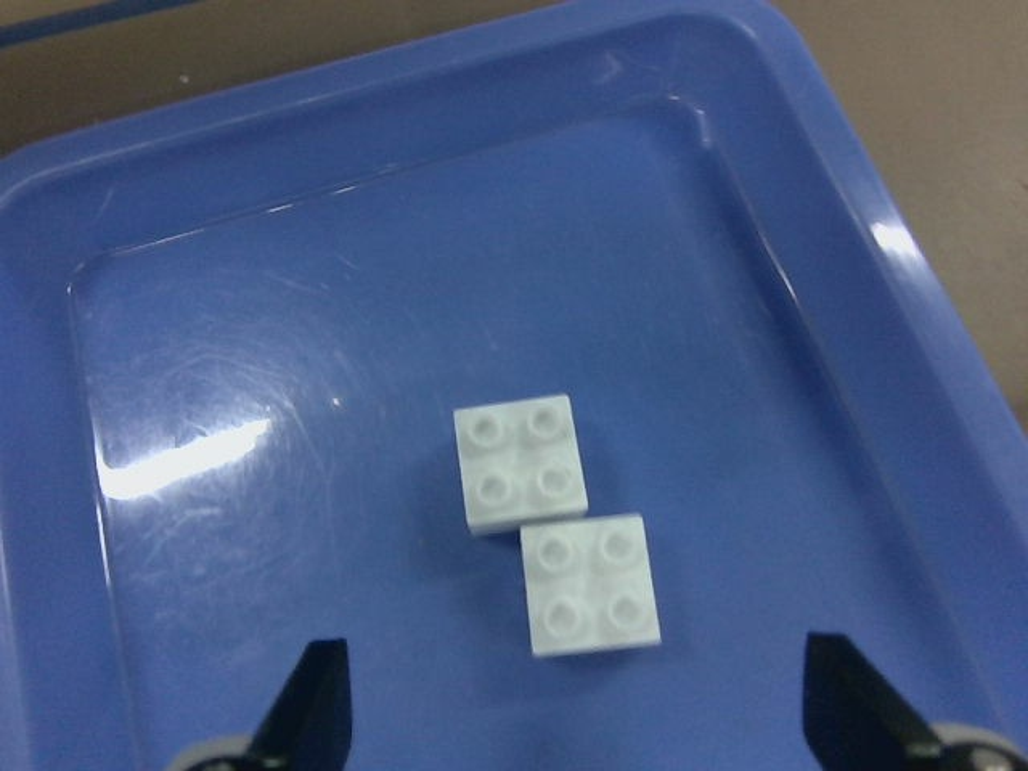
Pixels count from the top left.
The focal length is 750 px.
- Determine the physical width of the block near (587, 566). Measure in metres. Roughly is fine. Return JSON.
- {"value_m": 0.03}
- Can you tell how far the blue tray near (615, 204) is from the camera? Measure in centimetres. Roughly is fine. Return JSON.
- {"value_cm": 25}
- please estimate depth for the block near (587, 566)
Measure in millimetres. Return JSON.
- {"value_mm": 191}
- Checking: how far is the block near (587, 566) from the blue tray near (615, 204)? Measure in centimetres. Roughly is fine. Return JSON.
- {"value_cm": 12}
